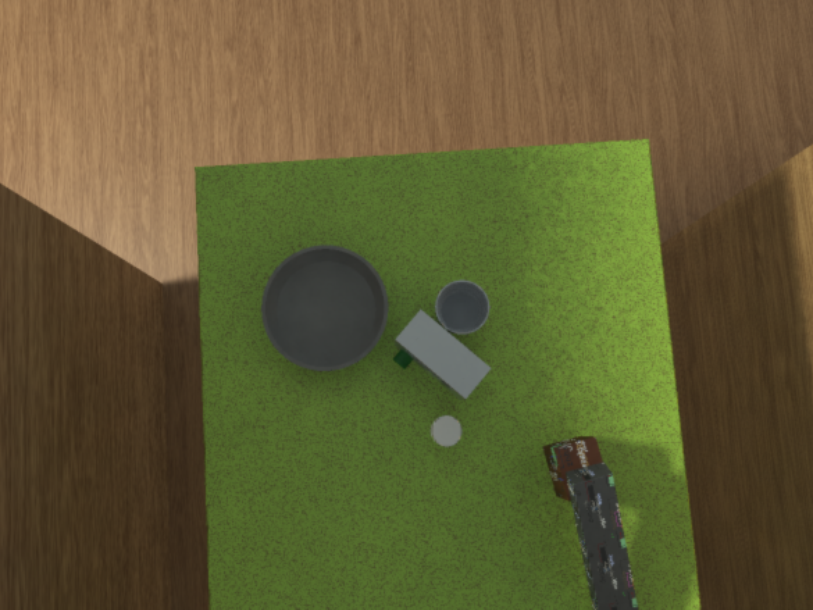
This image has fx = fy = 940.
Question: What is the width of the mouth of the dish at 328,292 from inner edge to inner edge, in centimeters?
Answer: 13.2

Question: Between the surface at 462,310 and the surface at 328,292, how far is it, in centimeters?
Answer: 15.2

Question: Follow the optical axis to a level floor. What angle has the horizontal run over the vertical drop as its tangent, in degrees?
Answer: 7

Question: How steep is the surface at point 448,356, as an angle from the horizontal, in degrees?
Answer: 0

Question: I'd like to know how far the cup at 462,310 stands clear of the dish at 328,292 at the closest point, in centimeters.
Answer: 5.2

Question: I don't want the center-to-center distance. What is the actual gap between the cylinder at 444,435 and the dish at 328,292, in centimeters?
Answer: 10.3

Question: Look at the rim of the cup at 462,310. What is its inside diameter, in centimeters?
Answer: 5.6

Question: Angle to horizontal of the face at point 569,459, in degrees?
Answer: 0

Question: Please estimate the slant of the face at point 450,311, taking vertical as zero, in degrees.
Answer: 89

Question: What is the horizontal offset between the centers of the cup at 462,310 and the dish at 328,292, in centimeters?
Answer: 15.1

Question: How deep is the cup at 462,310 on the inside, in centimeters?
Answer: 4.0

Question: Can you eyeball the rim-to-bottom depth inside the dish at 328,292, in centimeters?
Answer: 2.3

